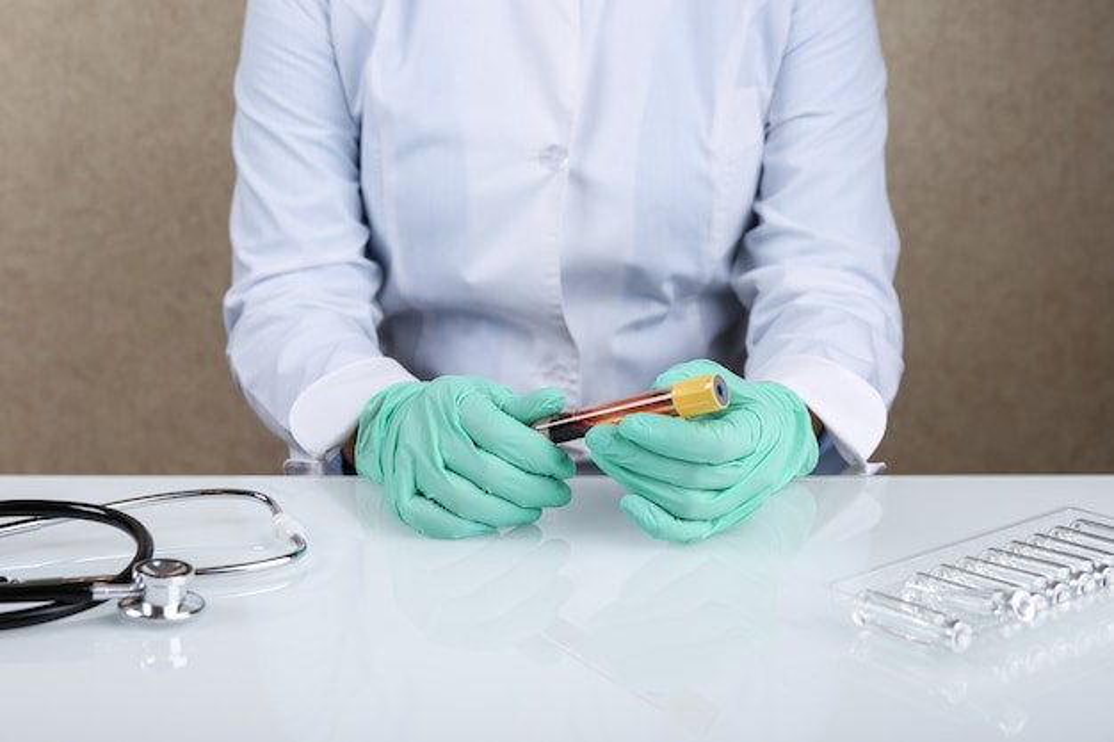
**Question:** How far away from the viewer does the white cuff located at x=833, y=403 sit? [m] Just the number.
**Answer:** 1.281

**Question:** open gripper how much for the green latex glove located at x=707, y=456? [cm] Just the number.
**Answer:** 9.2

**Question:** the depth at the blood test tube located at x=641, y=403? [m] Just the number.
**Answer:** 1.087

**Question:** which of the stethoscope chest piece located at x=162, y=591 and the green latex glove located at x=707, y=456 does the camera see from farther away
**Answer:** green latex glove

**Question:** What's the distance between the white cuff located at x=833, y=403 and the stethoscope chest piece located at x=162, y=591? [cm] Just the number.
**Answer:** 50.8

